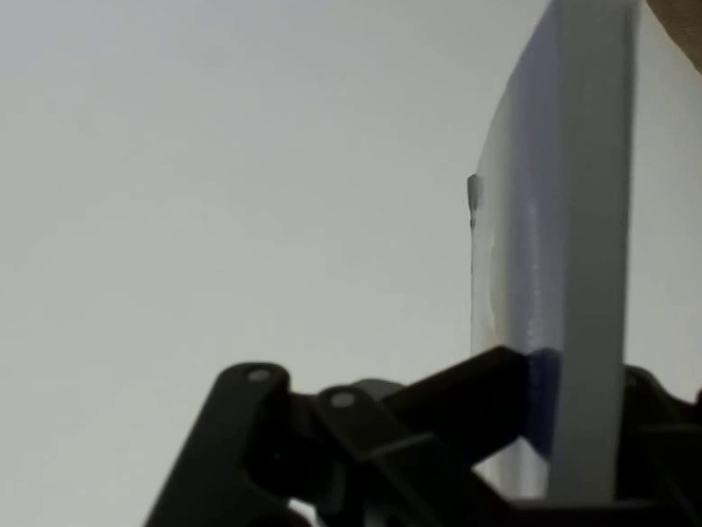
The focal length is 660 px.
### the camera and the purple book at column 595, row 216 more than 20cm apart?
no

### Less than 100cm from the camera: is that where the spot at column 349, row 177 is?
yes

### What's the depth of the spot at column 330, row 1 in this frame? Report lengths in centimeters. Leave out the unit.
65.4

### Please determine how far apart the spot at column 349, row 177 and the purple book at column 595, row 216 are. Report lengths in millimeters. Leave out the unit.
600

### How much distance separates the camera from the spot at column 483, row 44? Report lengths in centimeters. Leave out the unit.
66.3

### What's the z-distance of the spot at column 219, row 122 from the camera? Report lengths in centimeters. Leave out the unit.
68.9

